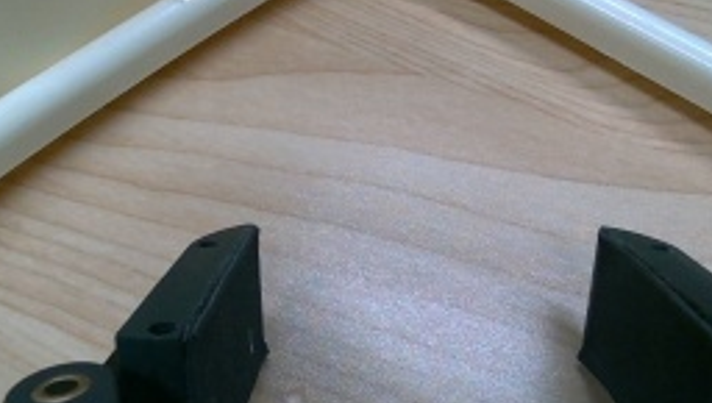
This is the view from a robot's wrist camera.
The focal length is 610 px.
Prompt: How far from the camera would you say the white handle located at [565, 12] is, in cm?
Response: Around 14.3 centimeters.

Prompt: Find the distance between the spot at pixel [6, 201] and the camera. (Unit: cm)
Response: Around 12.5 centimeters.

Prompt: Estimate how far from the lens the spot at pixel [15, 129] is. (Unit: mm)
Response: Around 127 millimeters.

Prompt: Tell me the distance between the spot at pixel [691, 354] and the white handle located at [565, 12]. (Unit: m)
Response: Around 0.099 meters.

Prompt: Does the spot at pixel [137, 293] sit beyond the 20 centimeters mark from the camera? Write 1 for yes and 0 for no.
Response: 0

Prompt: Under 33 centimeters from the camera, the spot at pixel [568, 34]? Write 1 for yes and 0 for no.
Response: 1

